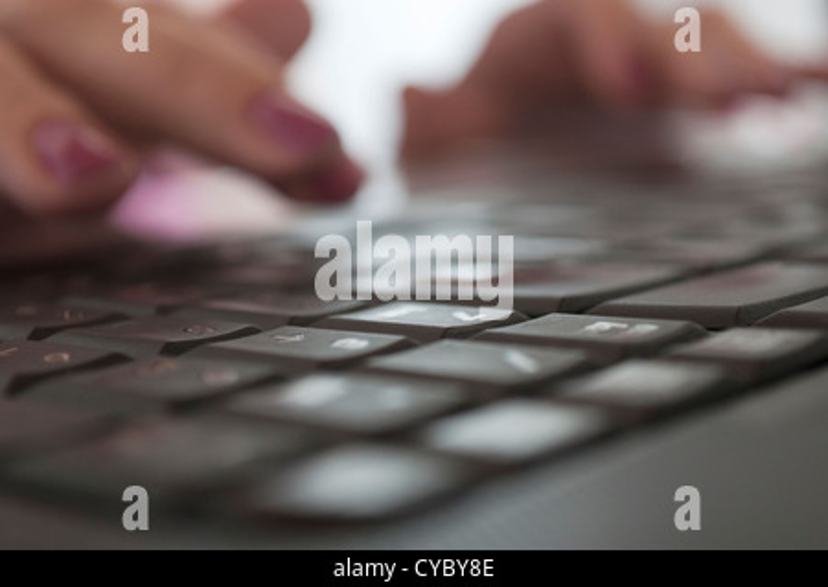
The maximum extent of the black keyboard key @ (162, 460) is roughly 2.4 cm.
